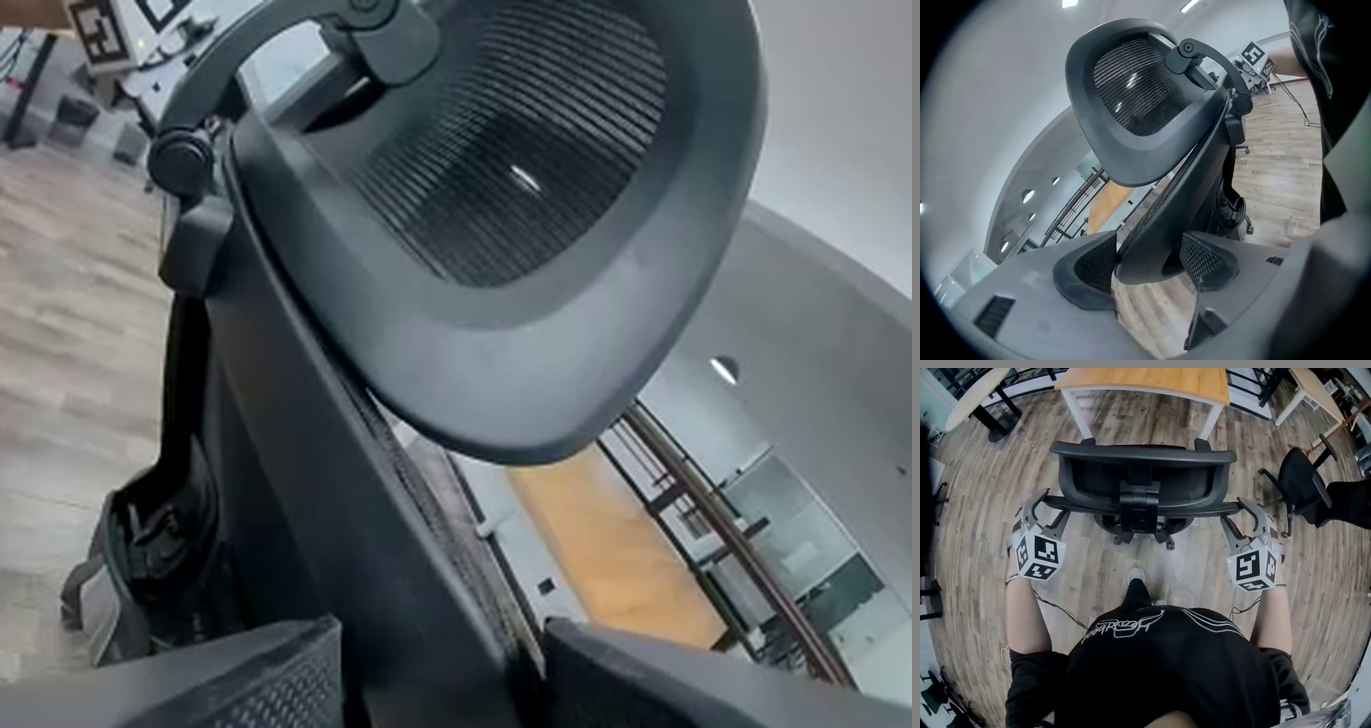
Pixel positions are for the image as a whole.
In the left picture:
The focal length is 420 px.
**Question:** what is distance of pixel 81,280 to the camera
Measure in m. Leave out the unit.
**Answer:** 1.425

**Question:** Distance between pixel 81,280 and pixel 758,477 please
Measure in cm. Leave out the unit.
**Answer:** 797.0

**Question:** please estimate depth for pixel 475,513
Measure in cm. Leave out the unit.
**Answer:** 219.4

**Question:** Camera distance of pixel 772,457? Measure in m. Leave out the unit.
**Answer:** 5.685

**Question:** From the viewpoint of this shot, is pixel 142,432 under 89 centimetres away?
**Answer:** nope

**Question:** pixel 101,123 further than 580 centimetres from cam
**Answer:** nope

